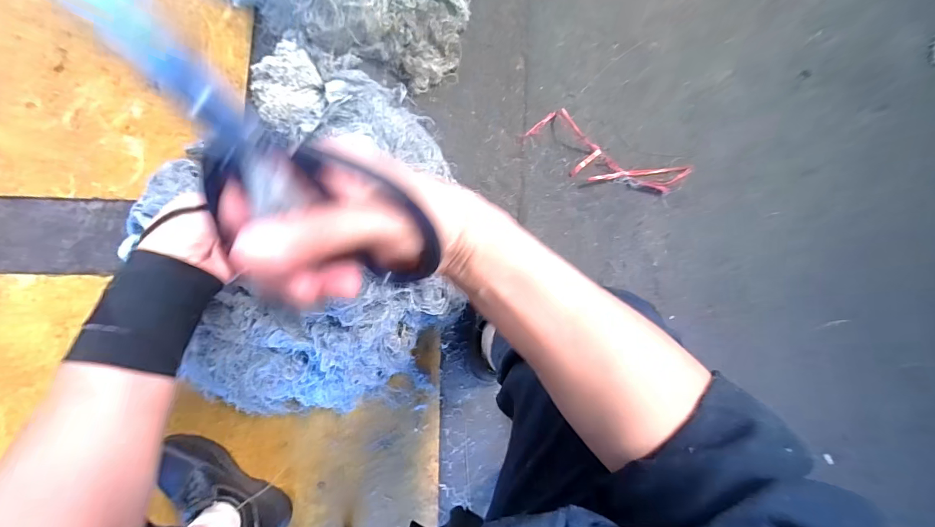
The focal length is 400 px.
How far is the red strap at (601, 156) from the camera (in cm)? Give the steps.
Edge pixels: (531, 127), (670, 189)
Physical size ≈ 31.6 cm
Size in pixels = √((670 - 531)² + (189 - 127)²) = 152 px
Depth = focal length · physical size / size in pixels = 400 · 31.6 / 152 = 83.2 cm
